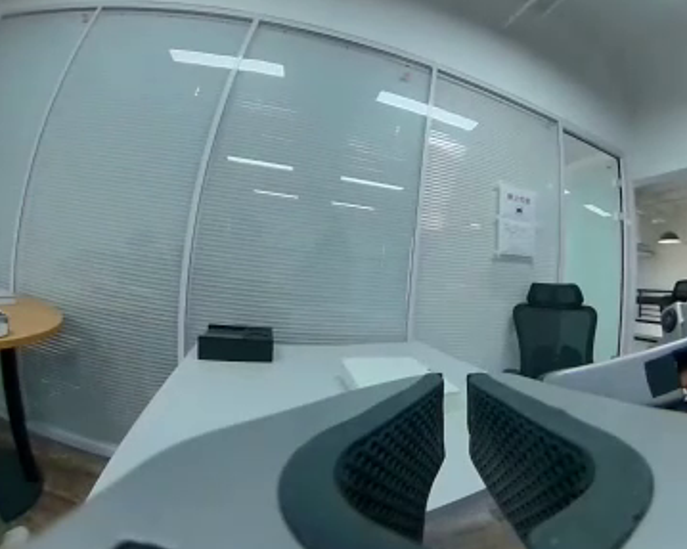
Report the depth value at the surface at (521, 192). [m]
1.49

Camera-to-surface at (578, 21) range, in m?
1.36

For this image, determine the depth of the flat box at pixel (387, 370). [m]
0.81

